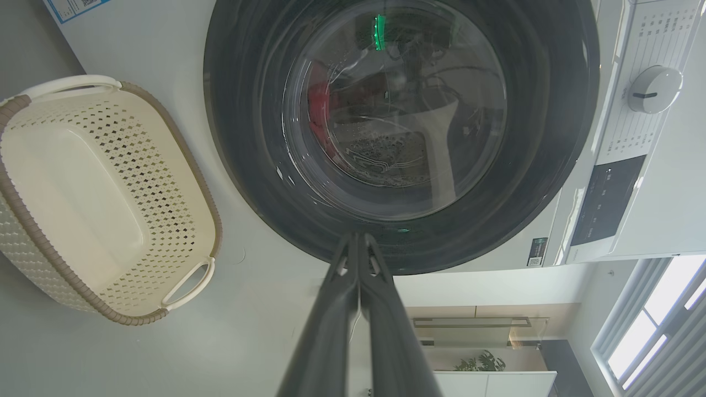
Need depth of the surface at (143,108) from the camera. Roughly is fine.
35 centimetres
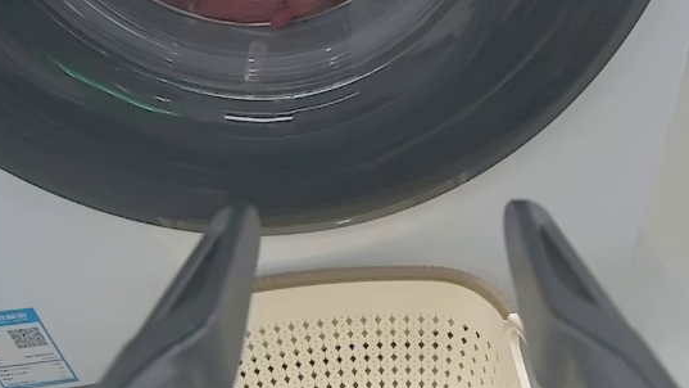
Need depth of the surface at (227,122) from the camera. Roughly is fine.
40 centimetres
